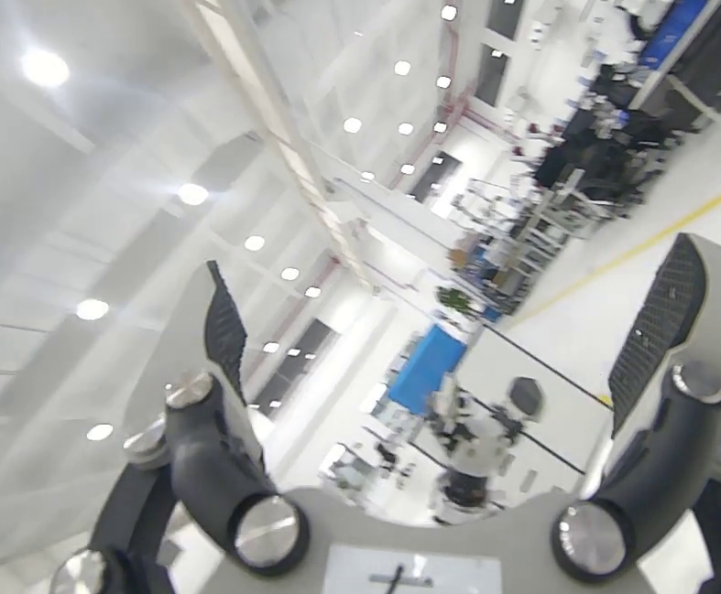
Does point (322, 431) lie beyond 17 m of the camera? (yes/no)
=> No
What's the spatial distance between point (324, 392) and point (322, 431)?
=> Straight line: 0.58 m.
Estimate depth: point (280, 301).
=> Approximately 7.52 m.
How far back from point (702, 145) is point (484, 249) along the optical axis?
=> The gap is 3.46 m.
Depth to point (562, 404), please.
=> Approximately 2.36 m.
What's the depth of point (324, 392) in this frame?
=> Depth: 7.25 m.
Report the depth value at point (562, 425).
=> It's roughly 2.35 m from the lens.
